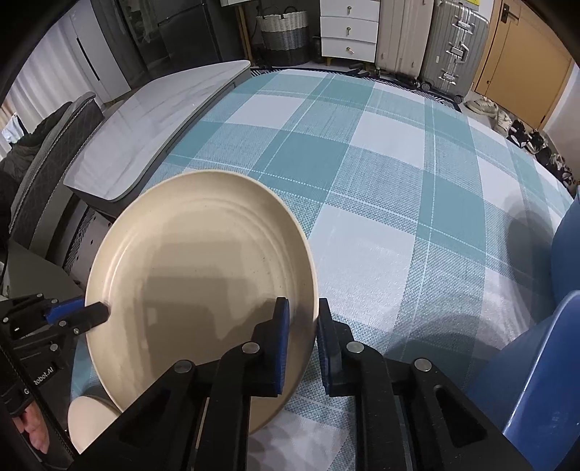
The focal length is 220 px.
The camera is separated from the spot at pixel (166, 209) by 16.3 cm.
The distance from the spot at pixel (166, 209) to the spot at pixel (428, 190) is 23.1 cm.
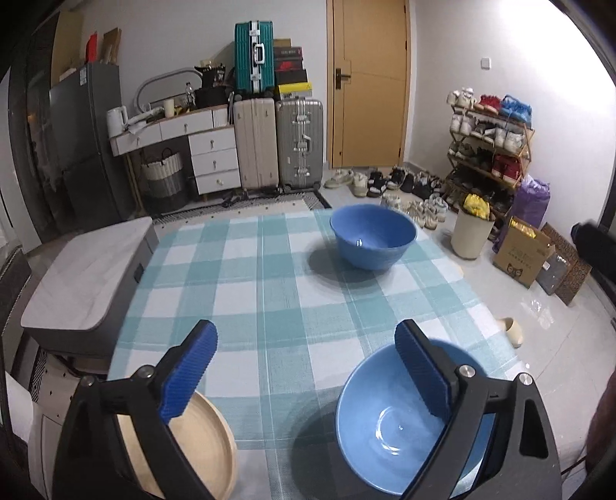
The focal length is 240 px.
The camera is separated from the spot at pixel (249, 424) by 23.1 cm.
The distance from the spot at pixel (194, 205) to the spot at pixel (192, 132) is 59.9 cm.
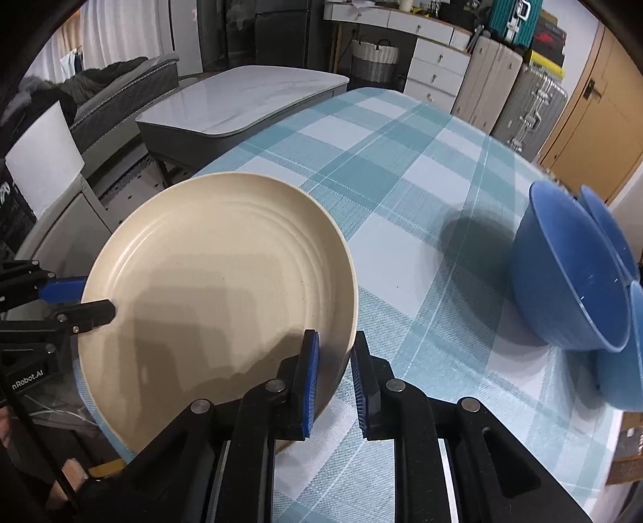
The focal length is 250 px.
The camera is separated from the spot at pixel (518, 270) by 15.8 cm.
The distance from the spot at pixel (393, 420) to the spot at pixel (518, 270) is 16.8 cm.
